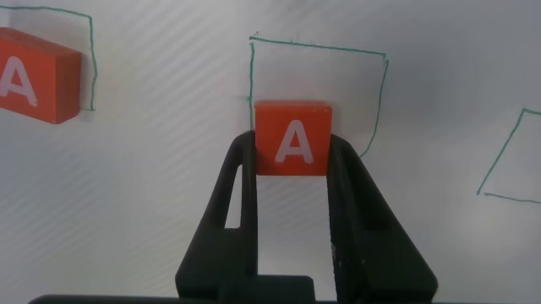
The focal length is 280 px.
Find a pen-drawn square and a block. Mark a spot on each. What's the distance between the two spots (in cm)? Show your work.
Pen-drawn square: at (371, 62), depth: about 11.4 cm
Block: at (292, 138), depth: about 11.1 cm
Difference across the image: about 4.6 cm
Depth difference = 11.4 - 11.1 = 0.3 cm
Distance = sqrt(difference across the image^2 + depth difference^2) = sqrt(4.6^2 + 0.3^2) = 4.6 cm
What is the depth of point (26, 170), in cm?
14.1
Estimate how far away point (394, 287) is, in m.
0.063
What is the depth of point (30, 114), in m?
0.112
